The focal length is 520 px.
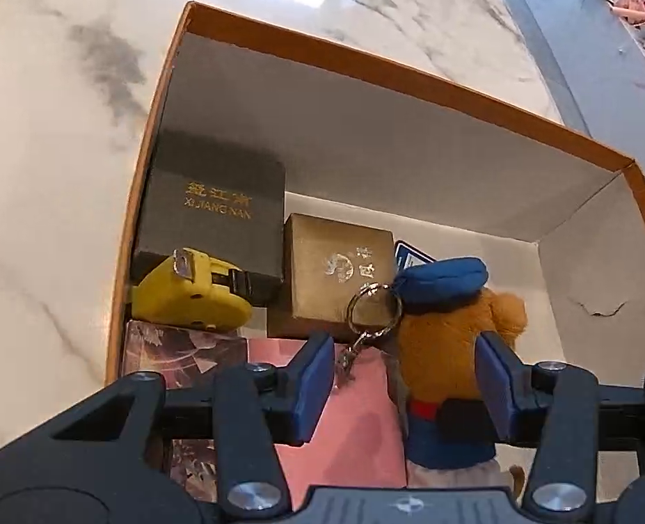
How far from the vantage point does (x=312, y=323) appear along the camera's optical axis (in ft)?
0.79

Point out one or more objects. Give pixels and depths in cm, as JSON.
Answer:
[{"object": "glossy white marble counter", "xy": [24, 188], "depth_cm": 25.7}]

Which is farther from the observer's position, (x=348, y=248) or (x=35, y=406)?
(x=348, y=248)

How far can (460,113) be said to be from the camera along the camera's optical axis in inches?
10.51

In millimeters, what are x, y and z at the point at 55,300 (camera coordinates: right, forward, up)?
(-136, 238, -22)

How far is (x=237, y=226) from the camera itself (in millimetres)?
255

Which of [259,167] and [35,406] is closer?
[35,406]

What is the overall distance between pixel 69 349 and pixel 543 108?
0.53 metres

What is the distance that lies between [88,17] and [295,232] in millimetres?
250

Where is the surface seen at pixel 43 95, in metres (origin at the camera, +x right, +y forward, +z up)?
(-0.185, 0.289, 0.101)

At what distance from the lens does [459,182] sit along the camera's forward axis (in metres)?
0.32

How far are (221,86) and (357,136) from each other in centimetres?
8.2

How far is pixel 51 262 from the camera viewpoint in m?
0.25

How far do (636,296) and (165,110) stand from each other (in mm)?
303

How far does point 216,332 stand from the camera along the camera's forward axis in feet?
0.78

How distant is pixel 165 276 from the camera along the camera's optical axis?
21.0 centimetres

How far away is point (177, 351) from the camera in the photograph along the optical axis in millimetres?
225

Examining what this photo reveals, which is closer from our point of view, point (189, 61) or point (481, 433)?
point (481, 433)
